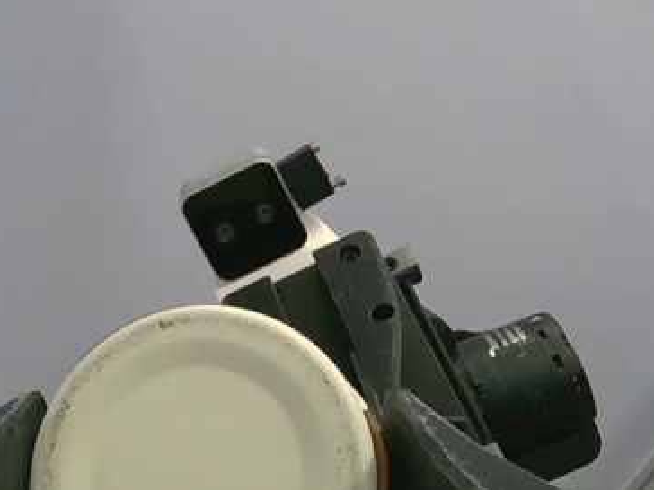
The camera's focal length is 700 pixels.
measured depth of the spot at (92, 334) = 630mm
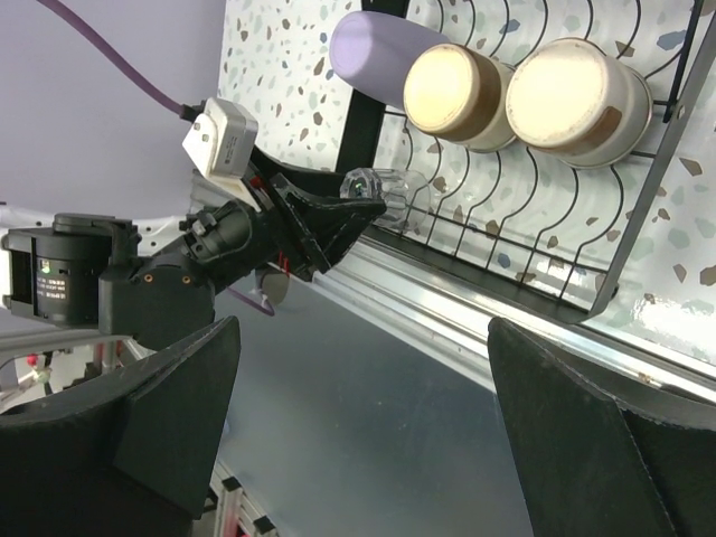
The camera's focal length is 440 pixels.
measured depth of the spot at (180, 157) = 808mm
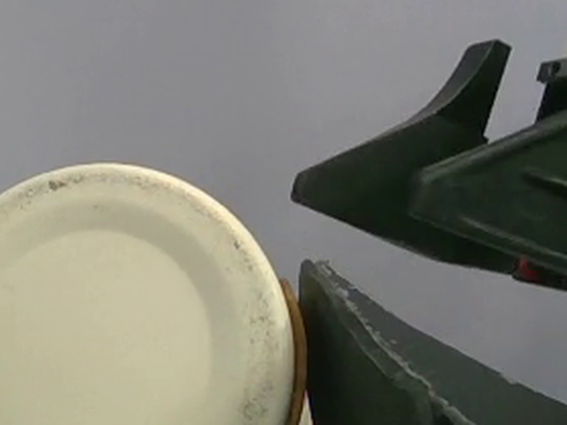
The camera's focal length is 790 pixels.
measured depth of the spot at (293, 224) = 720mm
